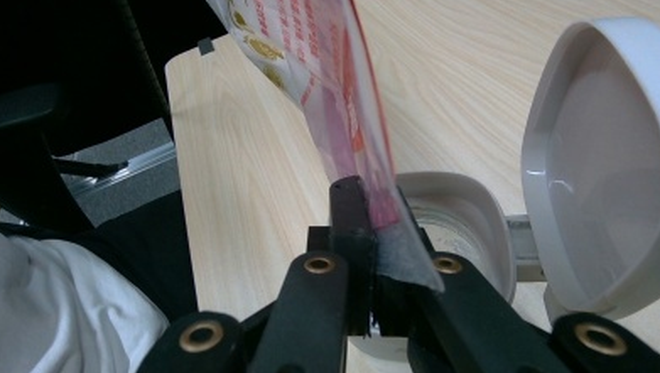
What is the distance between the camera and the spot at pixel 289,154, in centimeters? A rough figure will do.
approx. 35 centimeters
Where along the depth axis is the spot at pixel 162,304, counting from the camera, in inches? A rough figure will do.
approx. 15 inches
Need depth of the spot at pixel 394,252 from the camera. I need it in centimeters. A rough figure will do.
approx. 8 centimeters
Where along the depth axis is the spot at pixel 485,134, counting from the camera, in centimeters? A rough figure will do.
approx. 31 centimeters
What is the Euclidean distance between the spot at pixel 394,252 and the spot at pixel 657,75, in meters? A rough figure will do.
approx. 0.07 meters
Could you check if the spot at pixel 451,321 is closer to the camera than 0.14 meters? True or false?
true
